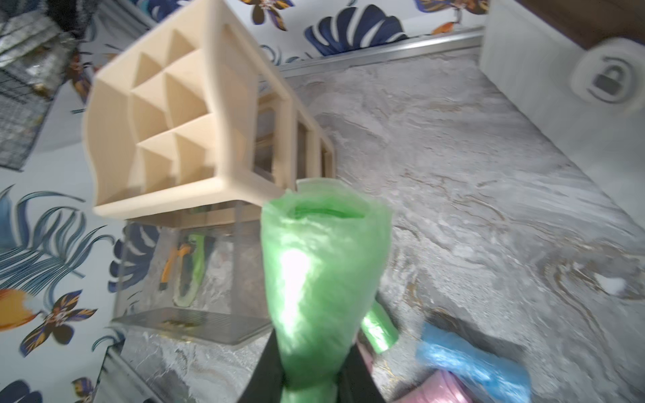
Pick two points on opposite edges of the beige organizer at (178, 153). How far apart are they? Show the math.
Physical size ≈ 24.8 cm
Opposite edges: (96, 213), (280, 75)
Size in the image = √((280 − 96)² + (213 − 75)²) = 230 px
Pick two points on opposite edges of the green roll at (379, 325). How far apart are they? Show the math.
Physical size ≈ 3.8 cm
Opposite edges: (365, 335), (390, 319)
Size in the image = √((390 − 365)² + (335 − 319)²) = 30 px
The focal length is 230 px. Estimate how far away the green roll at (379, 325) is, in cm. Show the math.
Depth = focal length × physical size / size in the image = 230 × 3.8 / 30 = 29.1 cm
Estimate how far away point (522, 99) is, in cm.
27.6
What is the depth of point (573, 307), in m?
0.245
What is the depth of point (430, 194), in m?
0.334
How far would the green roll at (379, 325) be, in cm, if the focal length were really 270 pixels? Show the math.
Depth = focal length × physical size / size in the image = 270 × 3.8 / 30 = 34.2 cm
